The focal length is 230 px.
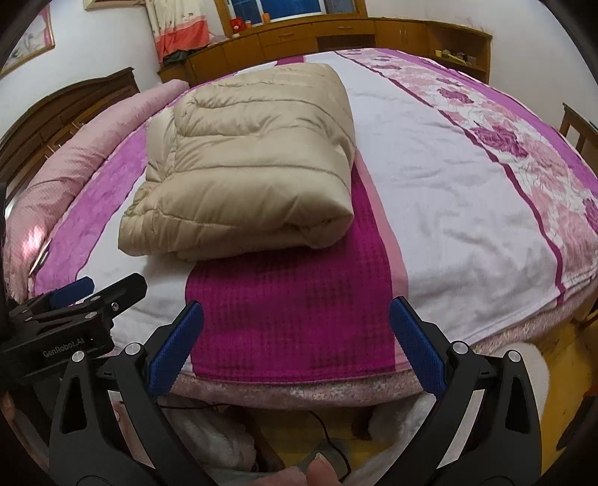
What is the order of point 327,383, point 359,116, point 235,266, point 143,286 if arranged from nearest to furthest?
1. point 143,286
2. point 327,383
3. point 235,266
4. point 359,116

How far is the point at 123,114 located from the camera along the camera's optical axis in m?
0.79

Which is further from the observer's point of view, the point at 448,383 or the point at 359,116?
the point at 359,116

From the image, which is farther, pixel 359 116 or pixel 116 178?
pixel 116 178

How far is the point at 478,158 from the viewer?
225 millimetres

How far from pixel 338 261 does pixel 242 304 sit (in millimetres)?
87

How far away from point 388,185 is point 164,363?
0.25 metres

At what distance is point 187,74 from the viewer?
66.96 inches

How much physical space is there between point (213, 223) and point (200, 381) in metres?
0.16

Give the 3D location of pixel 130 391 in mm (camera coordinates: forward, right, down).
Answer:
(42, -49, 46)

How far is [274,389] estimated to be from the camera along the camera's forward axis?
159 mm

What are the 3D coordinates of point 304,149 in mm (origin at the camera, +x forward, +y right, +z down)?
(160, 6, -66)

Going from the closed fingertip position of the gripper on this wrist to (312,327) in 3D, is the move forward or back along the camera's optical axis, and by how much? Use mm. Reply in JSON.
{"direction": "forward", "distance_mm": 38}

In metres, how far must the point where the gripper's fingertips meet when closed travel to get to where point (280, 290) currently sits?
0.05

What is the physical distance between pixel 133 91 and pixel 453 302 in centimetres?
230.5

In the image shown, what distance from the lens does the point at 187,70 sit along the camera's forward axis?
1.66 meters

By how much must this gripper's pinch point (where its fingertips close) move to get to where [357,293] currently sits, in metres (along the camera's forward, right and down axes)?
(0.037, 0.046, 0.005)

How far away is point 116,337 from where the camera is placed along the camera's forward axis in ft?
0.66

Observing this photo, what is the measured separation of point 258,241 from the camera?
181 mm

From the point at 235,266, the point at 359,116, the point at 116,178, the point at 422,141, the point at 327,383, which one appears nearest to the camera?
the point at 327,383

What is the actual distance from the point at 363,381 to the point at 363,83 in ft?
2.04

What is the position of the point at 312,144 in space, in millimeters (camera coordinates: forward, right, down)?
(165, 13, -73)

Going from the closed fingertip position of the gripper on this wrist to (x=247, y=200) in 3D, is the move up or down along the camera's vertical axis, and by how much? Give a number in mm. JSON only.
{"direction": "up", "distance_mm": 63}

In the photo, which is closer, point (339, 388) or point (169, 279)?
point (339, 388)

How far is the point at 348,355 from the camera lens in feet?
0.51

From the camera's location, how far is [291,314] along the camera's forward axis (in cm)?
17.4

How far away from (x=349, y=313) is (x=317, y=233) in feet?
0.22
